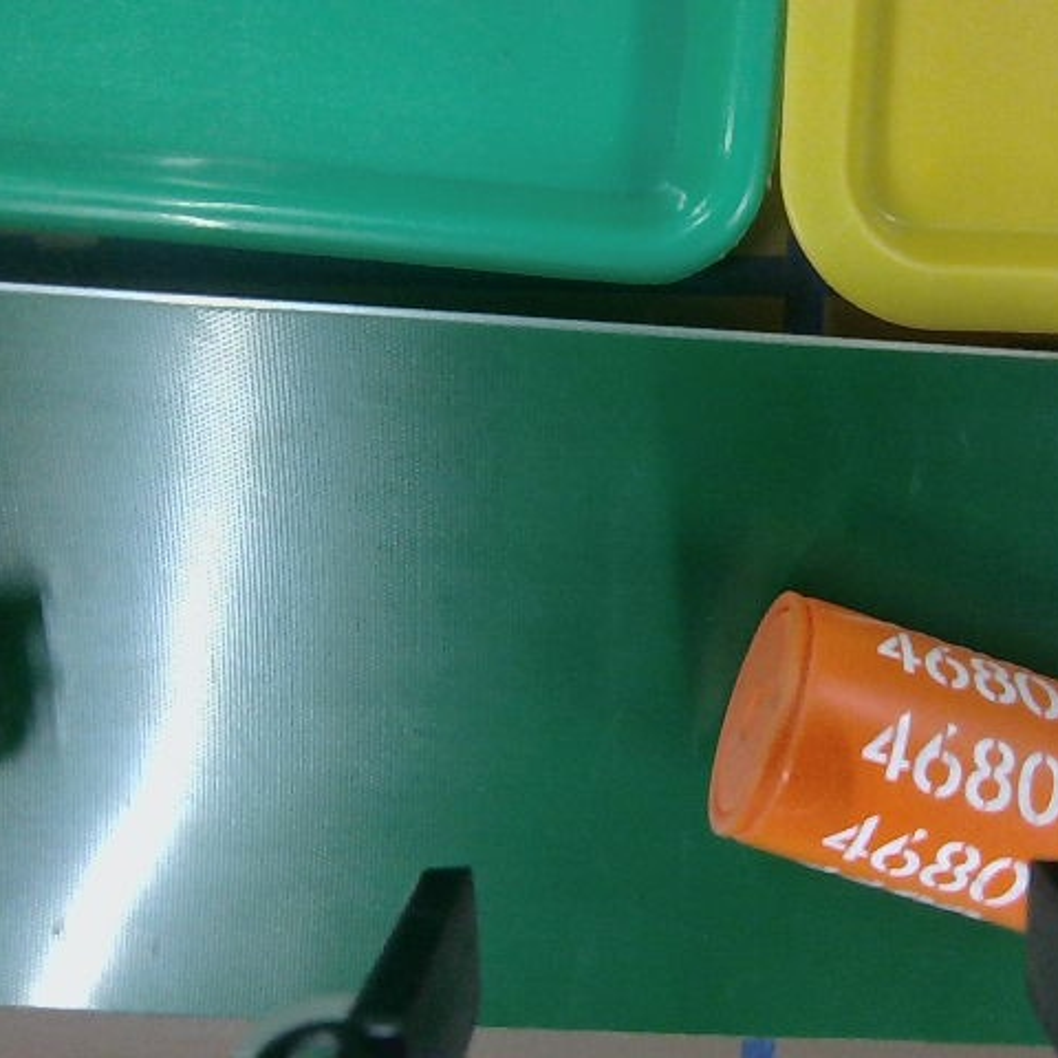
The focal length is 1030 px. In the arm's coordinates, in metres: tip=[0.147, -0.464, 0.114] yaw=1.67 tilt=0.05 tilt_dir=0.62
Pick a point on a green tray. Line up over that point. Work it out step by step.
Green tray: pixel (589, 137)
Spot straight below the gripper: (736, 847)
Error right in the image: about -0.026 m
Error up in the image: about 0.137 m
Image right, in the arm's axes = (cos(yaw), sin(yaw)) = (cos(1.67), sin(1.67)) = (-0.099, 0.995)
Image up, in the arm's axes = (-sin(yaw), cos(yaw)) = (-0.995, -0.099)
Move = error right * image right + error up * image up = -0.026 * (-0.099, 0.995) + 0.137 * (-0.995, -0.099) = (-0.134, -0.039) m
Goal = tip + move = (0.147, -0.464) + (-0.134, -0.039) = (0.013, -0.503) m
Distance to move = sqrt((-0.134)^2 + (-0.039)^2) = 0.140 m
Lined up already (within 0.02 m)? 0.140 >= 0.02, so no
